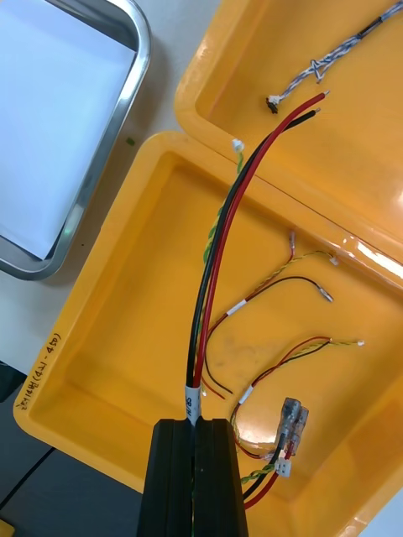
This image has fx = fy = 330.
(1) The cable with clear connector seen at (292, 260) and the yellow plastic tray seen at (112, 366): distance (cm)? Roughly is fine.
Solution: Between the cable with clear connector seen at (292, 260) and the yellow plastic tray seen at (112, 366), the distance is 22 centimeters.
